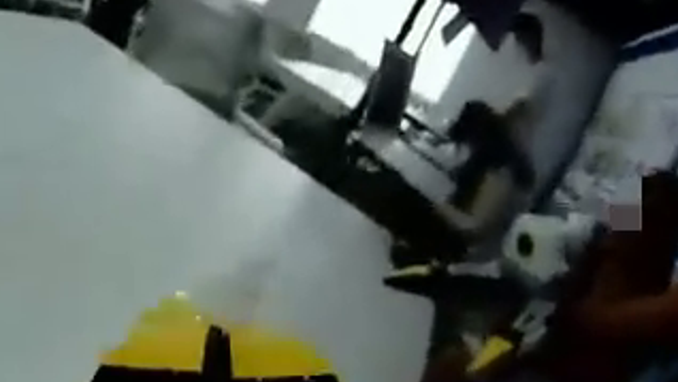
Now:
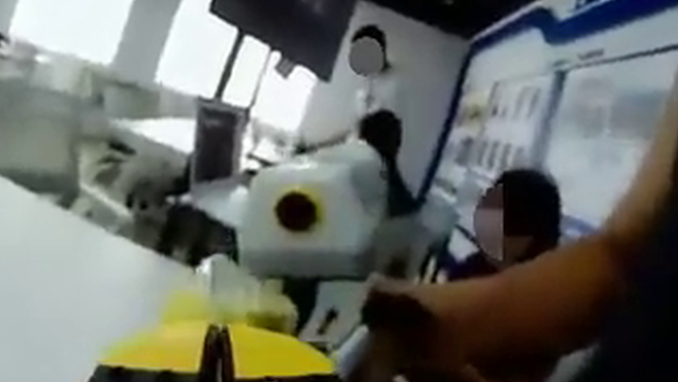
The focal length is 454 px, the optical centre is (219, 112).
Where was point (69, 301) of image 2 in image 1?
[240, 210]
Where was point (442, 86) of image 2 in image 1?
[584, 88]
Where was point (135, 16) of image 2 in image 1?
out of view
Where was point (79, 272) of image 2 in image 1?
[249, 185]
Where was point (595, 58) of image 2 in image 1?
out of view
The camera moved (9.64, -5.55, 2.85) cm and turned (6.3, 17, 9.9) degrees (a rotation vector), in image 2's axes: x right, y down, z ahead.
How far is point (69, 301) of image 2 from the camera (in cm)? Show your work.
Match in image 1: (240, 210)
Lens distortion: too large to triangulate
Depth ≈ 62.6 cm
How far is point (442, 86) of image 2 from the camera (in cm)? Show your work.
Match in image 1: (584, 88)
Lens distortion: too large to triangulate
Depth ≈ 427.3 cm
